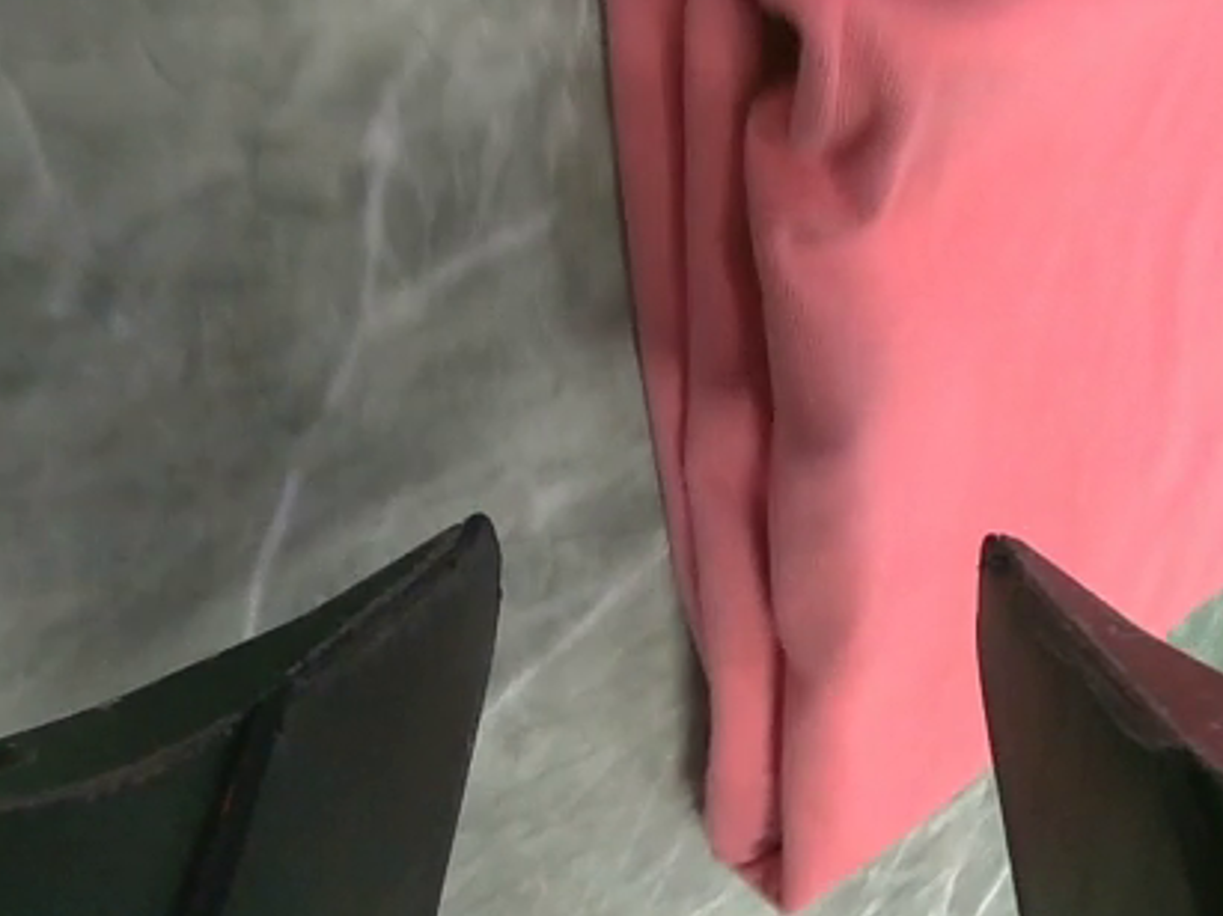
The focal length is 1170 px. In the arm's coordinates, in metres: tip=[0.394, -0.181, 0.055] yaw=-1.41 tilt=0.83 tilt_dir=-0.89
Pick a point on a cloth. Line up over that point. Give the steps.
Cloth: at (1072, 46)
Spot straight below the gripper: (553, 435)
Gap right in the image ≈ 0.063 m
Gap up in the image ≈ 0.056 m
Image right, in the arm's axes = (cos(yaw), sin(yaw)) = (cos(-1.41), sin(-1.41)) = (0.160, -0.987)
Image up, in the arm's axes = (-sin(yaw), cos(yaw)) = (0.987, 0.160)
Move = gap right × image right + gap up × image up = 0.063 × (0.160, -0.987) + 0.056 × (0.987, 0.160) = (0.065, -0.053) m
Goal = tip + move = (0.394, -0.181) + (0.065, -0.053) = (0.459, -0.234) m
Distance to move = √(0.065² + (-0.053)²) = 0.084 m
Lined up to begin with (within 0.02 m)? 0.084 ≥ 0.02, so no
